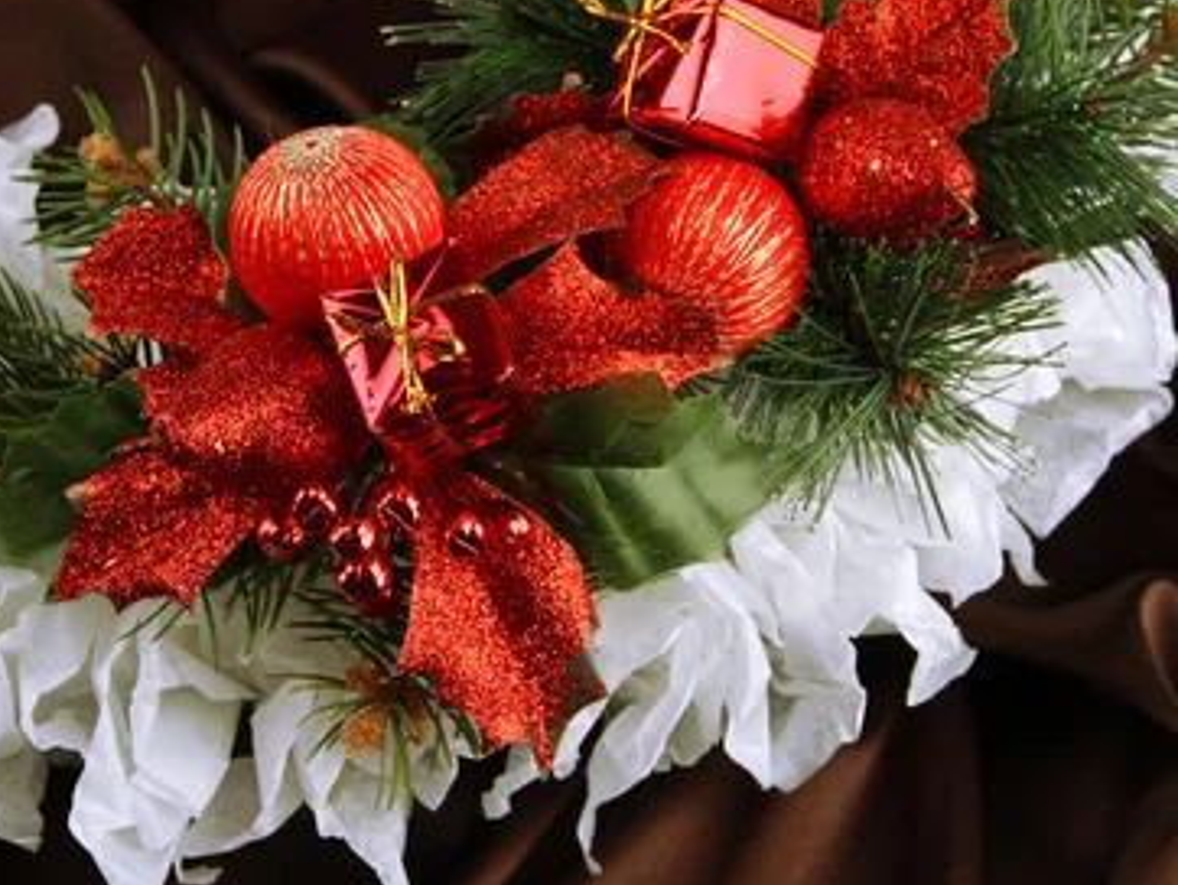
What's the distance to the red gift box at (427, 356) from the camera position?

42.5 centimeters

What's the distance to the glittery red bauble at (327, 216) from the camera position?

42.5 centimeters

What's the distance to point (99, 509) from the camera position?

43.0 centimeters

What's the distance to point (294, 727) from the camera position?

45.7 centimeters

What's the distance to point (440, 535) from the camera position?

42.6 centimeters

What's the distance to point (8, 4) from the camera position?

56.7 centimeters

